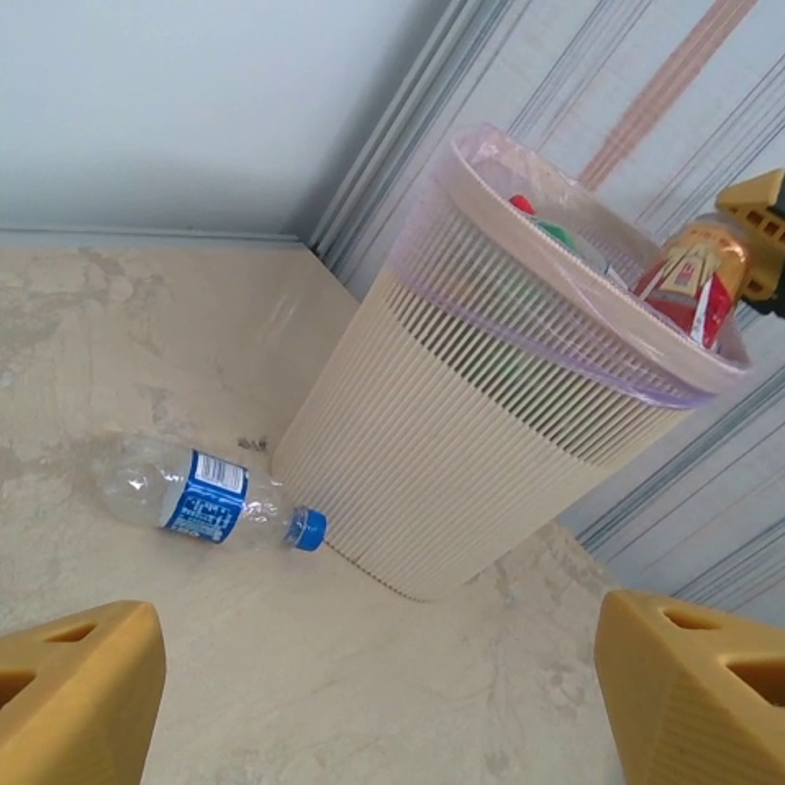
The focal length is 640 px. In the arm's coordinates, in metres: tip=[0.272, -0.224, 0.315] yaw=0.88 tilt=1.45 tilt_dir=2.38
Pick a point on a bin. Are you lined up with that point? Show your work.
Bin: pixel (458, 443)
Spot straight below the gripper: below the image
Gap right in the image ≈ 0.146 m
Gap up in the image ≈ 0.277 m
Image right, in the arm's axes = (cos(yaw), sin(yaw)) = (cos(0.88), sin(0.88)) = (0.637, 0.771)
Image up, in the arm's axes = (-sin(yaw), cos(yaw)) = (-0.771, 0.637)
Move = gap right * image right + gap up * image up = 0.146 * (0.637, 0.771) + 0.277 * (-0.771, 0.637) = (-0.121, 0.289) m
New position = tip + move = (0.272, -0.224) + (-0.121, 0.289) = (0.151, 0.065) m
Distance to move = sqrt((-0.121)^2 + 0.289^2) = 0.313 m
Lined up (within 0.02 m)? 0.313 >= 0.02, so no
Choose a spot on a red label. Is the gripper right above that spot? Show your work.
Red label: pixel (695, 282)
Spot straight below the gripper: below the image
Gap right in the image ≈ 0.213 m
Gap up in the image ≈ 0.302 m
Image right, in the arm's axes = (cos(yaw), sin(yaw)) = (cos(0.88), sin(0.88)) = (0.637, 0.771)
Image up, in the arm's axes = (-sin(yaw), cos(yaw)) = (-0.771, 0.637)
Move = gap right * image right + gap up * image up = 0.213 * (0.637, 0.771) + 0.302 * (-0.771, 0.637) = (-0.097, 0.357) m
New position = tip + move = (0.272, -0.224) + (-0.097, 0.357) = (0.175, 0.133) m
Distance to move = sqrt((-0.097)^2 + 0.357^2) = 0.370 m
Lined up (within 0.02 m)? 0.370 >= 0.02, so no
